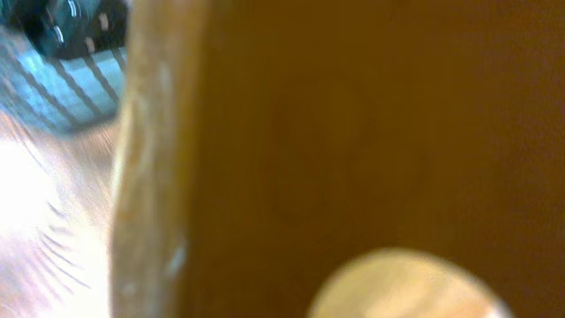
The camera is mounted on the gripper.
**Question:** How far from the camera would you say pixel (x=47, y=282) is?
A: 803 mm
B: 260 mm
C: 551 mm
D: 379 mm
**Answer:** D

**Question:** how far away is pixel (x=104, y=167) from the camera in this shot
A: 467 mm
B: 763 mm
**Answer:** A

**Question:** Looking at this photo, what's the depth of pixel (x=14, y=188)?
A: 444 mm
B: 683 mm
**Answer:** A

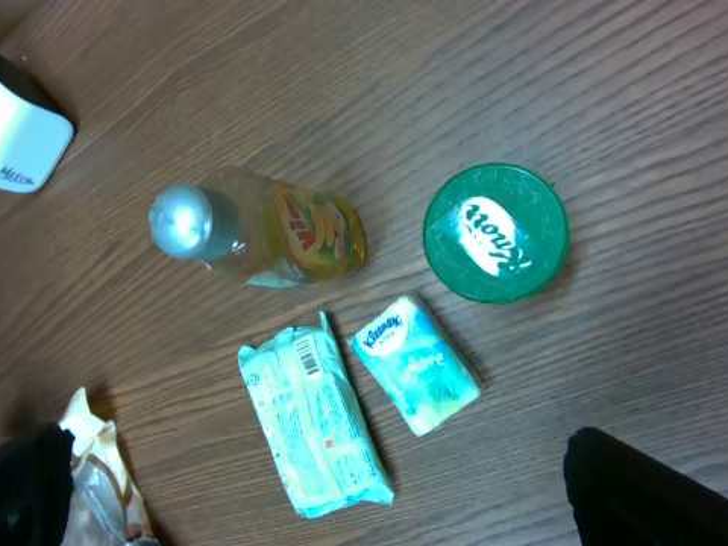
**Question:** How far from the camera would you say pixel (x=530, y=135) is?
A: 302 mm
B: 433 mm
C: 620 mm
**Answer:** A

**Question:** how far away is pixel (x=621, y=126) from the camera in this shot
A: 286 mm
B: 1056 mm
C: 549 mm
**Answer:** A

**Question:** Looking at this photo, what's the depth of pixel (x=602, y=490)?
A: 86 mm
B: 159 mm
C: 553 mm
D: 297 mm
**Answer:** A

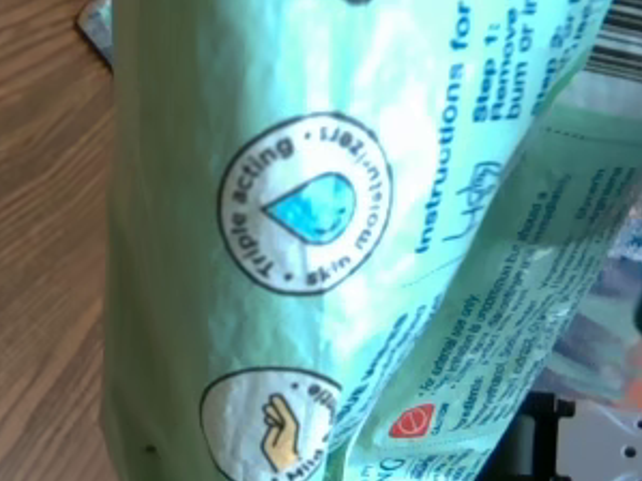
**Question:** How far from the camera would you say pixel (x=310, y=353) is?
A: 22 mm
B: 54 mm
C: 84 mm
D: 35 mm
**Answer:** B

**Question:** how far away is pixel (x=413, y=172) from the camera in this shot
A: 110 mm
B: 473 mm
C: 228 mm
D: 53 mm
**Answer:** D

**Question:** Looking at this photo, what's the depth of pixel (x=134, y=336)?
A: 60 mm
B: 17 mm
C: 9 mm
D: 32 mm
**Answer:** A

